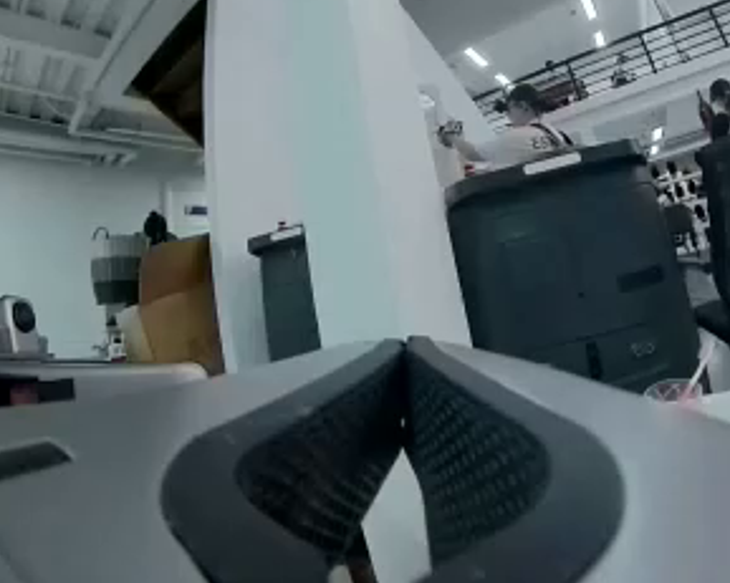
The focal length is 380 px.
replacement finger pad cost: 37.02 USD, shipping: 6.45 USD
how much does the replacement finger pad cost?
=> The replacement finger pad costs 37.02 USD.
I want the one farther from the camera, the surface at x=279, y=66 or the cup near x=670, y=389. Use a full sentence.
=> Between the surface at x=279, y=66 and the cup near x=670, y=389, the greater distance from the camera belongs to the surface at x=279, y=66.
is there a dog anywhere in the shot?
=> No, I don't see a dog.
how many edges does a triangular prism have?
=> A triangular prism has 9 edges.
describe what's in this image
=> A wide, tilted view past dark gripper fingers shows a white pillar, a big dark bin-like container, a cardboard box and people in the background of a bright indoor space with a railed upper level.
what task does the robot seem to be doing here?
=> No clear task is visible; the gripper fingers are touching at the tips and don't appear to be holding anything.
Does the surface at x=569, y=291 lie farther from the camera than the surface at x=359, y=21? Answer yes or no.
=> yes
